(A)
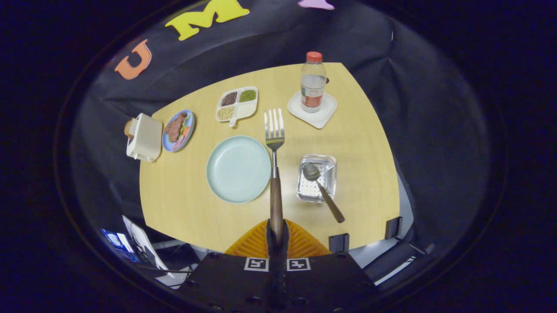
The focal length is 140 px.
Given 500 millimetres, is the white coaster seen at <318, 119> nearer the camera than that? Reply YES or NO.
YES.
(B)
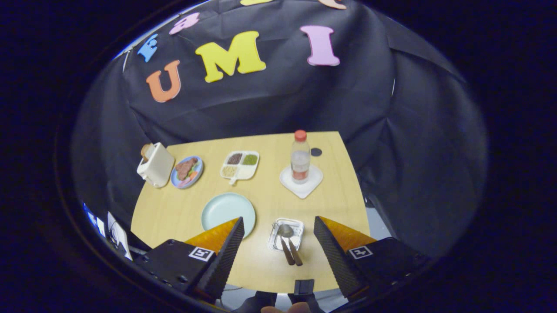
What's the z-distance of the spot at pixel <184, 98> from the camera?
604 millimetres.
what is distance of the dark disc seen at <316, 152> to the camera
611 millimetres.
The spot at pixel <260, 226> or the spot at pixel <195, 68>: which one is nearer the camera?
The spot at pixel <260, 226>.
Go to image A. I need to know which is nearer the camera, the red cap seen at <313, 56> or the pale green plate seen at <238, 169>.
The red cap.
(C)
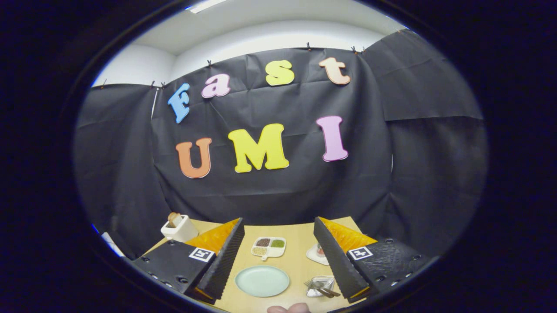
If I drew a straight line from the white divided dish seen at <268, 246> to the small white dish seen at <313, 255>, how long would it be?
220 millimetres.
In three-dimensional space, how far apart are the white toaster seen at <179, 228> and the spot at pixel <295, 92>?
1075 millimetres.
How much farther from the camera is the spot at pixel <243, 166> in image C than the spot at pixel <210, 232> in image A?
491 millimetres.
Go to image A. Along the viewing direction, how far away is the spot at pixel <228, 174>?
385 millimetres.
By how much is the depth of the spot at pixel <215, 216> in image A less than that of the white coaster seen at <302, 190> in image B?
109 millimetres.
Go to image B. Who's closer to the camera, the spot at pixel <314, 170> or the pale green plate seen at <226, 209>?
The pale green plate seen at <226, 209>.
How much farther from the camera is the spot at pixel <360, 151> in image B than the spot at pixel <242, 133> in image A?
477 millimetres.
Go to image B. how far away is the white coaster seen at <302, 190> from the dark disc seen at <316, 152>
230 millimetres.
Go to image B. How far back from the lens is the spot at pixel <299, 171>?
422 millimetres.
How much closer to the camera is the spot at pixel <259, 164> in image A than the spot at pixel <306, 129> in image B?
440 millimetres.
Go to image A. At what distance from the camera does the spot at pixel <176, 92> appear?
555 millimetres.
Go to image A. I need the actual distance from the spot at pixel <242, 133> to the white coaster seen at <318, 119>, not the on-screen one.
239 millimetres.
